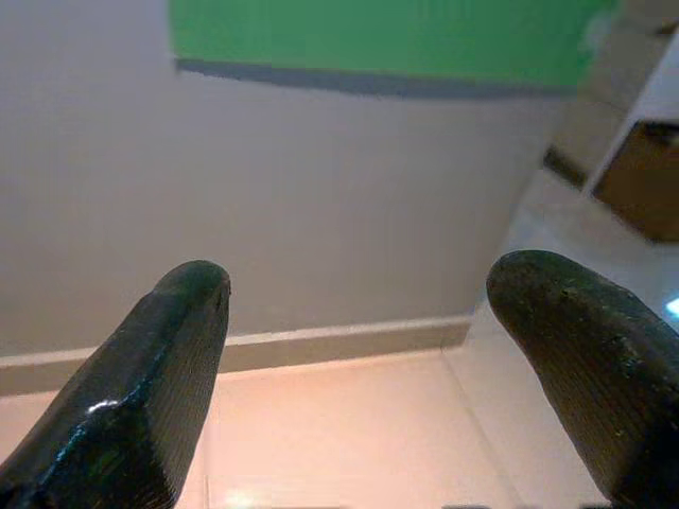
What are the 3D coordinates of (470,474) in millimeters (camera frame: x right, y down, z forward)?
(243, 423, 795)

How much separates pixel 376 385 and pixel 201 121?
0.625 meters

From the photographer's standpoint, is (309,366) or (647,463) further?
(309,366)

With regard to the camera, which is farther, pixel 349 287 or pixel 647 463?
pixel 349 287

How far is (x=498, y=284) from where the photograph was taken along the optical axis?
0.098m

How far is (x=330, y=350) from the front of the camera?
0.944 meters

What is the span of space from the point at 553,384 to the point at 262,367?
891mm

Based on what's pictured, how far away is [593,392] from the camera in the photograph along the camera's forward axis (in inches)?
2.74

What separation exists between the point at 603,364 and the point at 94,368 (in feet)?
0.254

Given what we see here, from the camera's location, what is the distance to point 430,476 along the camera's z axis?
787mm

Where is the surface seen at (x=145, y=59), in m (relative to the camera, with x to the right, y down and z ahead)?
(-0.237, -0.230, 0.515)

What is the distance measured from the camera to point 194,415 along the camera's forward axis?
7.8 centimetres

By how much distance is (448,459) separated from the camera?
2.656ft

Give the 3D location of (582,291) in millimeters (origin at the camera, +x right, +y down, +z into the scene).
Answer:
(43, 7, 75)

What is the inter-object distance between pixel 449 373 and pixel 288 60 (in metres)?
0.717

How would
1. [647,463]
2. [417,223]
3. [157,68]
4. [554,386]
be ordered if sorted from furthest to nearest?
[417,223] → [157,68] → [554,386] → [647,463]

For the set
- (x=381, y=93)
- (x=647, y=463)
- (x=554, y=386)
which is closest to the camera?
(x=647, y=463)

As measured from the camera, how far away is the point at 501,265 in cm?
9.7

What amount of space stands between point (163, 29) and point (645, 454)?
0.580 m

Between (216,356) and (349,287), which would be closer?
(216,356)

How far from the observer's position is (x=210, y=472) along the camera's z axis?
75.5cm

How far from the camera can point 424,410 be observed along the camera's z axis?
0.872 meters
